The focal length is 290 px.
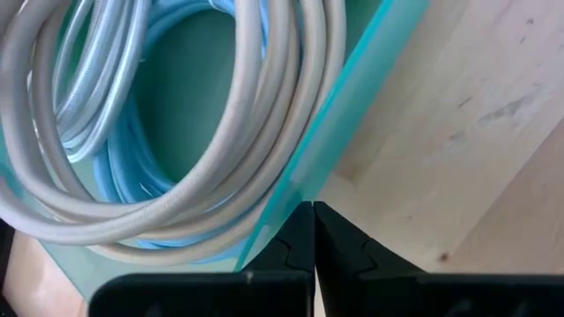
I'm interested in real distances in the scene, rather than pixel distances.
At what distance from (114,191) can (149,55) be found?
0.080m

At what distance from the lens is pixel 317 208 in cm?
9.8

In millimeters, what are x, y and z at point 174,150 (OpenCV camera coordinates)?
(-66, -7, 169)

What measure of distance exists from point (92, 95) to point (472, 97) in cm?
16.5

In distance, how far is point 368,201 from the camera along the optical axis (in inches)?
5.18

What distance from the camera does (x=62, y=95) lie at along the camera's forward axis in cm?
13.8

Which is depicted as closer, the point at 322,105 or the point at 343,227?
the point at 343,227

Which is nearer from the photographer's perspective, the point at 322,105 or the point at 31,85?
the point at 322,105

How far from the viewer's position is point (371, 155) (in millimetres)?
130

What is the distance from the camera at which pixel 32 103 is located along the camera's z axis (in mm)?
125

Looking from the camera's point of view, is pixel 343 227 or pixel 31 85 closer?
pixel 343 227

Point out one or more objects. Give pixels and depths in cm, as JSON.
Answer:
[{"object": "beige coil", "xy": [220, 141], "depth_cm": 9.2}]

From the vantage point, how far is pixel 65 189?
123mm

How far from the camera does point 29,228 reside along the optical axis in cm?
10.7

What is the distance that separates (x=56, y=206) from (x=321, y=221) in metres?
0.104

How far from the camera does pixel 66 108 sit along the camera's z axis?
0.431 feet

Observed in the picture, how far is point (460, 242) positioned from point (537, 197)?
3.1 centimetres

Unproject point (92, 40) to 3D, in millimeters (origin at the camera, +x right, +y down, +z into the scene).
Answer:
(-85, -54, 125)
